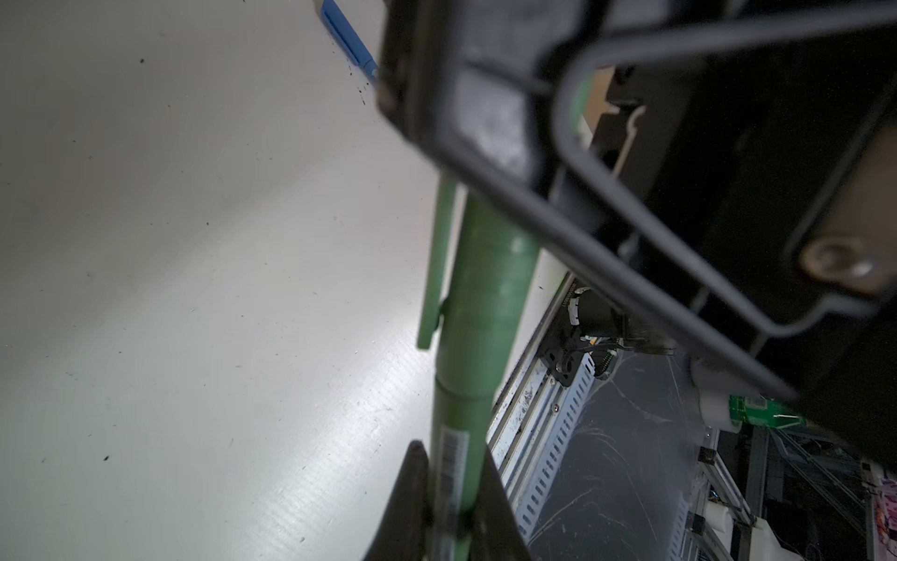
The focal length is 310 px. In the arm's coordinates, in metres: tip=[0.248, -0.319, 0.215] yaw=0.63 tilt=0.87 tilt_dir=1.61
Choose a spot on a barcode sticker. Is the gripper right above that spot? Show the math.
Barcode sticker: at (451, 462)
Where the gripper would land: (311, 394)
Gap right in the picture: about -0.017 m, after correcting for the viewing angle (in raw pixels, the point is right of the landing spot)
Gap up in the picture: about 0.010 m, after correcting for the viewing angle (in raw pixels, the point is below the landing spot)
Picture right, in the arm's axes = (cos(yaw), sin(yaw)) = (cos(0.63), sin(0.63)) = (0.808, 0.589)
Picture up, in the arm's axes = (-sin(yaw), cos(yaw)) = (-0.589, 0.808)
Move = gap right * picture right + gap up * picture up = -0.017 * (0.808, 0.589) + 0.010 * (-0.589, 0.808) = (-0.020, -0.002) m
Target = tip + move = (0.248, -0.319) + (-0.020, -0.002) = (0.228, -0.321) m
Length of the move = sqrt((-0.020)^2 + (-0.002)^2) = 0.02010 m
Lined up (within 0.02 m)? 0.02010 >= 0.02, so no
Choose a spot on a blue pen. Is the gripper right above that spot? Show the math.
Blue pen: at (349, 39)
Where the gripper would land: (311, 394)
Gap right in the picture: about 0.001 m
Gap up in the picture: about 0.300 m
Picture right, in the arm's axes = (cos(yaw), sin(yaw)) = (cos(0.63), sin(0.63)) = (0.808, 0.589)
Picture up, in the arm's axes = (-sin(yaw), cos(yaw)) = (-0.589, 0.808)
Move = gap right * picture right + gap up * picture up = 0.001 * (0.808, 0.589) + 0.300 * (-0.589, 0.808) = (-0.176, 0.243) m
Target = tip + move = (0.248, -0.319) + (-0.176, 0.243) = (0.072, -0.076) m
Length of the move = sqrt((-0.176)^2 + 0.243^2) = 0.300 m
Lined up (within 0.02 m)? 0.300 >= 0.02, so no
